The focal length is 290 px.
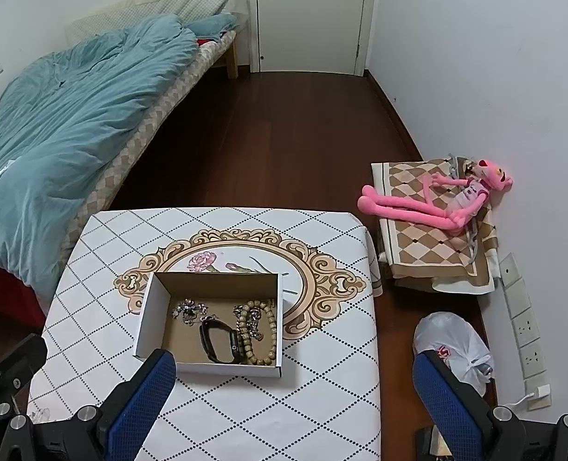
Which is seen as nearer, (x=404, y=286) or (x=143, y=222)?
(x=143, y=222)

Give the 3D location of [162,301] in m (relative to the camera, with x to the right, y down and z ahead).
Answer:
(-0.180, 0.100, 0.384)

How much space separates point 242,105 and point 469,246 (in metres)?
1.568

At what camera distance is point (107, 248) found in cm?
48.1

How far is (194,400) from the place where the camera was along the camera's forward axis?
12.54 inches

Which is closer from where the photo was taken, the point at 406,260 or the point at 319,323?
the point at 319,323

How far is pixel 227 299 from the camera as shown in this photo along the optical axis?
0.412 meters

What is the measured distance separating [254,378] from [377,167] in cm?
88.9

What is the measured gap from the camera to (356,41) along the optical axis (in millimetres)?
1911

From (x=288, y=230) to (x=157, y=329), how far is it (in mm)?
271

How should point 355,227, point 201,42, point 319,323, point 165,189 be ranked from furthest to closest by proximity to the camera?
point 201,42 → point 165,189 → point 355,227 → point 319,323

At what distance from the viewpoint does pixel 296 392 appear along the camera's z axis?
1.074 feet

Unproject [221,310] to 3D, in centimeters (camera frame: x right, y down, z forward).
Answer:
(-9.3, 11.6, 40.1)

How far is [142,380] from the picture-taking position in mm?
79

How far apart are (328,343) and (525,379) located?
62.7 cm

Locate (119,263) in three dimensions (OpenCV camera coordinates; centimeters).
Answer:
(-30.1, 5.1, 45.8)

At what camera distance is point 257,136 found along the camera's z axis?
1.502 m

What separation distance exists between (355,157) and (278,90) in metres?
0.933

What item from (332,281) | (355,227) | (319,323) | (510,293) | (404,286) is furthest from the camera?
(404,286)

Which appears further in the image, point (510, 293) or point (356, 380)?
point (510, 293)

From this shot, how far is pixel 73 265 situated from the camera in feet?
1.496

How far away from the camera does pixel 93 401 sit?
301mm

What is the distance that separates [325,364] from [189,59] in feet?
4.218
